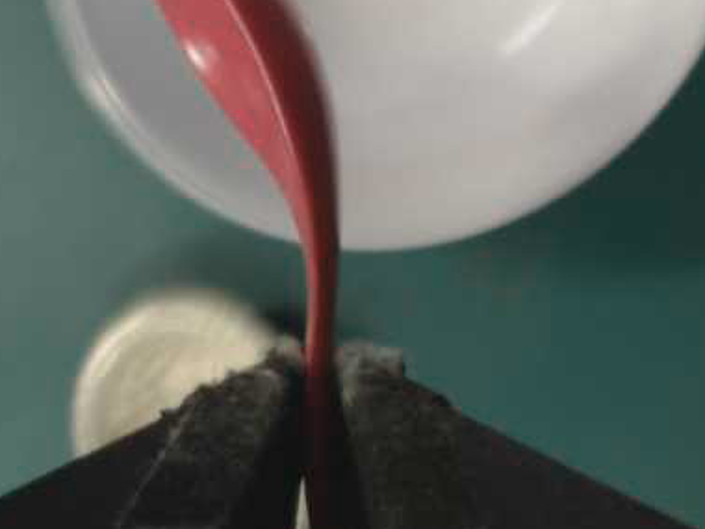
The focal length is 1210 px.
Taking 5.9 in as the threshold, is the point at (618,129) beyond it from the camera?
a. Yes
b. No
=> a. Yes
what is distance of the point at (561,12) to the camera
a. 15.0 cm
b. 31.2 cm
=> b. 31.2 cm
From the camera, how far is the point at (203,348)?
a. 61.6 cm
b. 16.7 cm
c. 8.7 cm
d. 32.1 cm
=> d. 32.1 cm
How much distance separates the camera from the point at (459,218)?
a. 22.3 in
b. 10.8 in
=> b. 10.8 in
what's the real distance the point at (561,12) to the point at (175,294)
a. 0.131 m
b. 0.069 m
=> a. 0.131 m
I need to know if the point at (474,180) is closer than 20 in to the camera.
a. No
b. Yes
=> b. Yes
